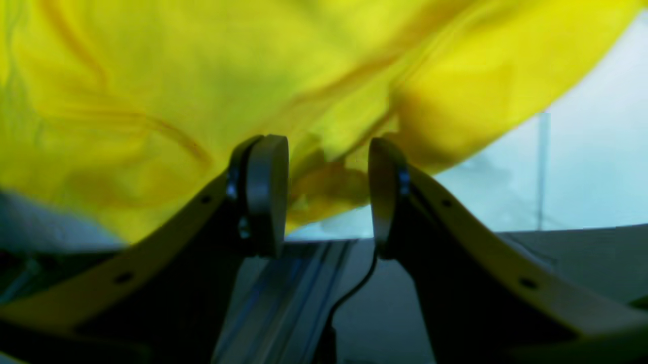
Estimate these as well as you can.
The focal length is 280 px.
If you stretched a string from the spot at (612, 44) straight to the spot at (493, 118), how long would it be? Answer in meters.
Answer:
0.048m.
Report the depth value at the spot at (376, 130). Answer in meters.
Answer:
0.153m.
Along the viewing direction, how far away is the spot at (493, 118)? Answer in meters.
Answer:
0.131m.
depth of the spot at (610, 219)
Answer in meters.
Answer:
0.142m.
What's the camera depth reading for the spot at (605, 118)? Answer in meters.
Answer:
0.123m.
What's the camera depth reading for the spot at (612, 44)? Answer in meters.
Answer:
0.107m.
